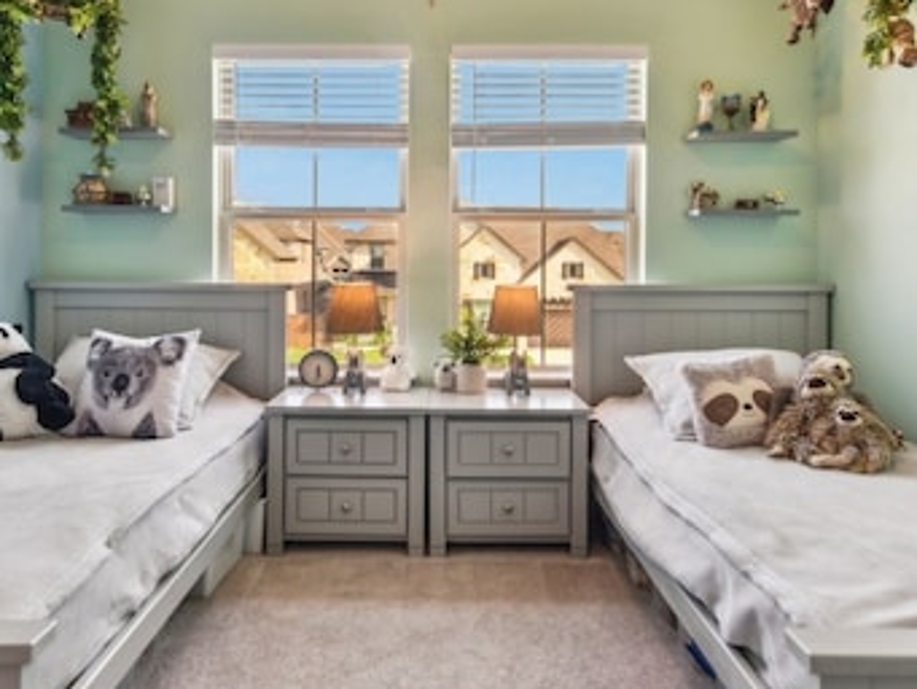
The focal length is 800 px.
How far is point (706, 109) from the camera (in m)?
3.506
